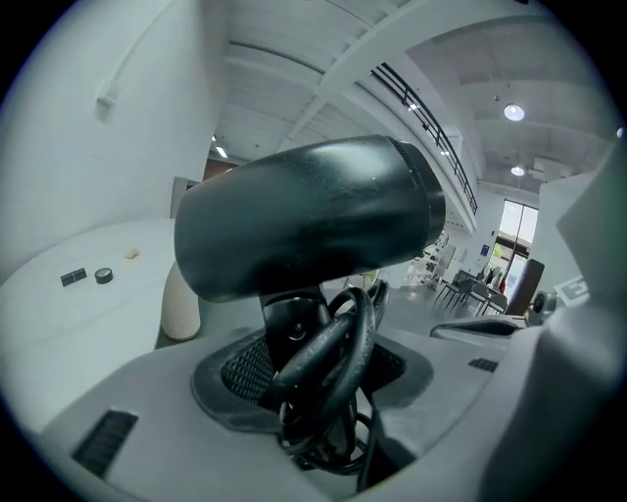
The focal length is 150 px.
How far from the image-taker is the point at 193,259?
69mm

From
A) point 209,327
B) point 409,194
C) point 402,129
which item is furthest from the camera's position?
point 402,129

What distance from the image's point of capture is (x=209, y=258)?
6.8 centimetres

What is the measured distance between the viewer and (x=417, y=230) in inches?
2.67

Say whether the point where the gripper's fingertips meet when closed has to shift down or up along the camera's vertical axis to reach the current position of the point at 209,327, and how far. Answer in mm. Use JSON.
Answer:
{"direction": "down", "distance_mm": 536}

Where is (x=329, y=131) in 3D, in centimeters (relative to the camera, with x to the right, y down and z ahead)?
(35.3, -235.9, 244.7)

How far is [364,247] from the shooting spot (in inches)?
2.82

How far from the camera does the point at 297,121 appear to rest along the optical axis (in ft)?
7.223

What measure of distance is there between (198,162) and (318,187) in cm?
235.3

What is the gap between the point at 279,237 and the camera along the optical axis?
66 mm

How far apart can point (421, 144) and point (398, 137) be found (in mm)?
568

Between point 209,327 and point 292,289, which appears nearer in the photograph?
point 292,289

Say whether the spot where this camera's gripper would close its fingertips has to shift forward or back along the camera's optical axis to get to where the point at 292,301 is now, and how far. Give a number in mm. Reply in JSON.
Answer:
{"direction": "back", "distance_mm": 26}

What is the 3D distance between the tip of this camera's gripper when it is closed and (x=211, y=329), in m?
1.239

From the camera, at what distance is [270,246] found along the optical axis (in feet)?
0.221

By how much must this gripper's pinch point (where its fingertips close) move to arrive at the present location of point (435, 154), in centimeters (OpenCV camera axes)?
(209.7, -170.3, 169.9)

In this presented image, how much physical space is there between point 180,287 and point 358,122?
3066 mm

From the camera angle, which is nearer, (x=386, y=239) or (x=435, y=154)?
(x=386, y=239)

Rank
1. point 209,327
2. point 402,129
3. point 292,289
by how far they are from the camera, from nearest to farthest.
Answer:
point 292,289
point 209,327
point 402,129

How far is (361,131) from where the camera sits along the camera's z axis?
85.67 inches

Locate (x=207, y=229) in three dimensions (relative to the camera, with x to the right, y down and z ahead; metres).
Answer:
(-0.053, -0.011, 0.065)

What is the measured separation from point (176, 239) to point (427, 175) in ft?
0.470

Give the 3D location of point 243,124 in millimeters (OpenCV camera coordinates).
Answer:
(-1507, -2811, 2494)

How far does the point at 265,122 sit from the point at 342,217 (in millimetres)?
3650

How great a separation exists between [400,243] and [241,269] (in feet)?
0.277

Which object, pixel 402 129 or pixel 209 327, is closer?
pixel 209 327

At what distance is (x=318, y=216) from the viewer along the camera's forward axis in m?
0.063
